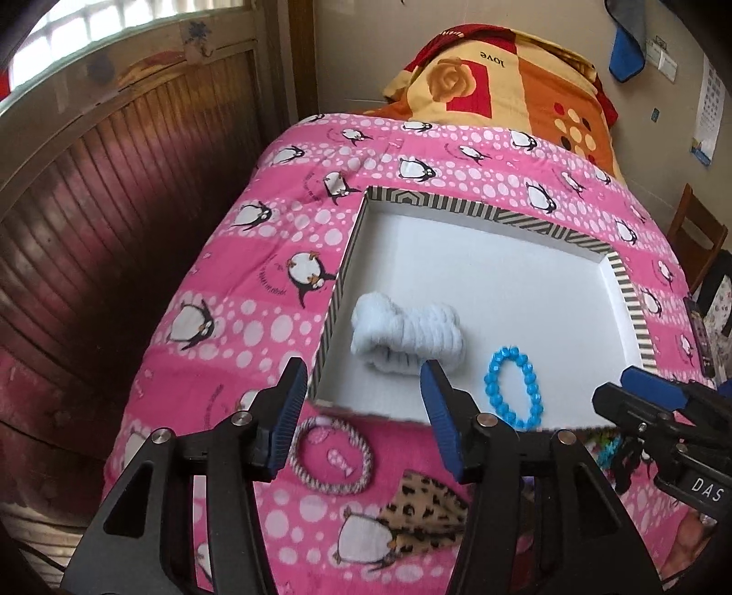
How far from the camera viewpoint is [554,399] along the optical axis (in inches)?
7.41

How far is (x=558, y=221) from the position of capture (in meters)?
0.33

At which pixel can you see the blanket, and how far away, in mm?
[238,284], 246 mm

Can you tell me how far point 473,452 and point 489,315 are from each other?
0.19m

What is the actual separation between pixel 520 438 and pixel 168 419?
9.39 inches

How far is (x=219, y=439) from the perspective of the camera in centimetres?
6.6

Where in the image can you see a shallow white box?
(631, 293)

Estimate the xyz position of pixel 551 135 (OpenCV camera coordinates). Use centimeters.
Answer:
(37.0, -32.1, 38.9)

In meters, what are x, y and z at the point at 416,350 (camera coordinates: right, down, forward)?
(0.034, 0.032, 0.175)

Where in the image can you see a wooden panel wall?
[92, 219]

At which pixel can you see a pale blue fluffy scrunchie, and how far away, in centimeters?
(406,330), 17.6 centimeters

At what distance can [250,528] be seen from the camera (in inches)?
1.60

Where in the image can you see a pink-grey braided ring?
(331, 455)

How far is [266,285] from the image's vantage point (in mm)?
247

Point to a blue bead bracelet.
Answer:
(514, 389)

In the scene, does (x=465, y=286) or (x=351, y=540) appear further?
(x=465, y=286)

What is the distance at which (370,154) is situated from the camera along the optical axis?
1.207 ft

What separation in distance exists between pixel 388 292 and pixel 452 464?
187 mm

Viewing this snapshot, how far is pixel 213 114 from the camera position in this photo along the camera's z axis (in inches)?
14.13

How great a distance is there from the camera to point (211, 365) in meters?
0.20

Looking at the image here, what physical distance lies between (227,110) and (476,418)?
0.57 m

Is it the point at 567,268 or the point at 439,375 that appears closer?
the point at 439,375
